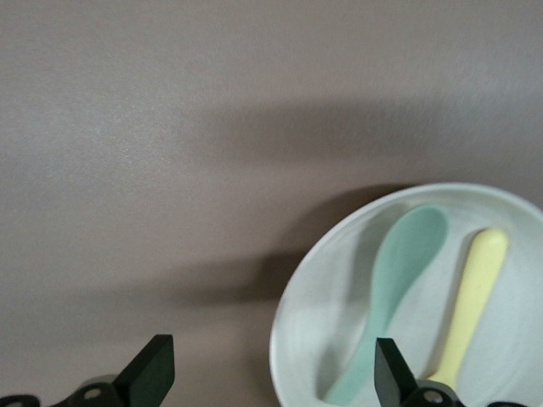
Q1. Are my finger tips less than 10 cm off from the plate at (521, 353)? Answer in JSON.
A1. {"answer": false}

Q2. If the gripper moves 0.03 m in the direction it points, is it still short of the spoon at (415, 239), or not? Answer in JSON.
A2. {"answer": true}

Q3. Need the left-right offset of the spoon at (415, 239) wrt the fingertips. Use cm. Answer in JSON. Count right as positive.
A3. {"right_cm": 8.2}

